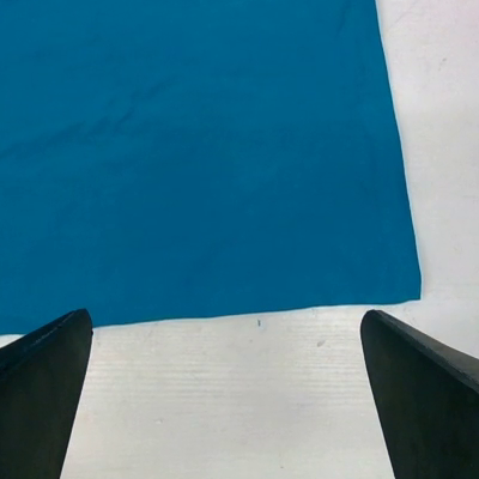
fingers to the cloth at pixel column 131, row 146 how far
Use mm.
199 millimeters in a straight line.
